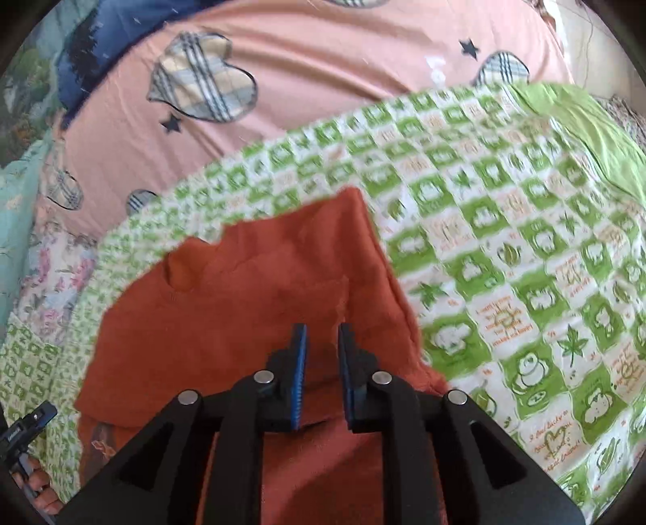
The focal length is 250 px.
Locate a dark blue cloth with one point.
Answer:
[93,53]

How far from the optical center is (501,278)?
0.496 feet

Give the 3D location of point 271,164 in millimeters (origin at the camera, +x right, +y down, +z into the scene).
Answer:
(-78, -162, 366)

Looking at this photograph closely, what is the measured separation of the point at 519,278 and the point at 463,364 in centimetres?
8.2

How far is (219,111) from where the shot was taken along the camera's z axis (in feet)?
1.09

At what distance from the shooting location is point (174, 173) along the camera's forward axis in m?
0.41

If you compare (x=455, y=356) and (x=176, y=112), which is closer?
(x=455, y=356)

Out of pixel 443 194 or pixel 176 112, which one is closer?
pixel 443 194

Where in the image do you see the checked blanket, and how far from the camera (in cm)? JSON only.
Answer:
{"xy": [504, 242], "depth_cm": 16.7}

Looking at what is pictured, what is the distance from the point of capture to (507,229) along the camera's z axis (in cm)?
17.1

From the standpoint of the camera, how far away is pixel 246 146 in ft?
1.27

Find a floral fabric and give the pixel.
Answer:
[53,282]

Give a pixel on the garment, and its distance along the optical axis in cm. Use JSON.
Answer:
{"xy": [250, 315], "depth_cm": 22.2}

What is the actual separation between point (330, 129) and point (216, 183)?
0.21 metres

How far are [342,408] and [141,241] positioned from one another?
0.51 m

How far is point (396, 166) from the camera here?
260mm

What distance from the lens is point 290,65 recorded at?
0.30m

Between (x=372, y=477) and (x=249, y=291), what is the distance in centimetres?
19.4

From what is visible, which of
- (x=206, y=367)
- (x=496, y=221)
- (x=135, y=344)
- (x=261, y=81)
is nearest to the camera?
(x=496, y=221)

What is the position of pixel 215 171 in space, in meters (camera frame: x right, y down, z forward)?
(-0.184, -0.167, 0.386)

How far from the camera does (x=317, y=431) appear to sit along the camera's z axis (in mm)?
125
